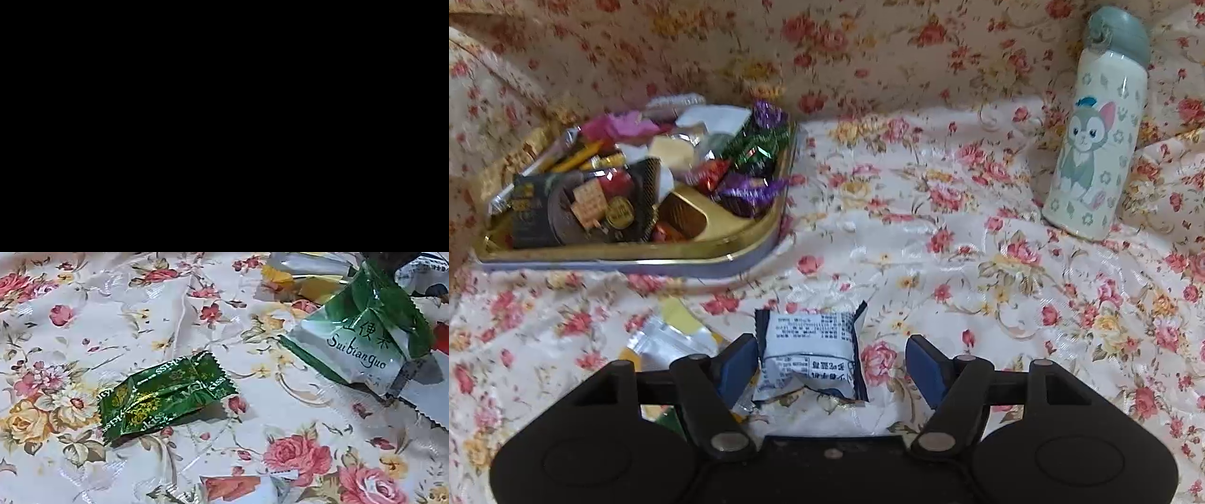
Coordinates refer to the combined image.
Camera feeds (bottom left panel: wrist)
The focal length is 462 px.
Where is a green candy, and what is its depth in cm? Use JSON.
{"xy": [168, 399], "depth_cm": 18.5}
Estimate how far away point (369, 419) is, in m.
0.20
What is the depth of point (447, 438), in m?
0.19
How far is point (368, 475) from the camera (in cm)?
17.8
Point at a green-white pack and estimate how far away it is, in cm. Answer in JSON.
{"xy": [366, 334], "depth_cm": 19.7}
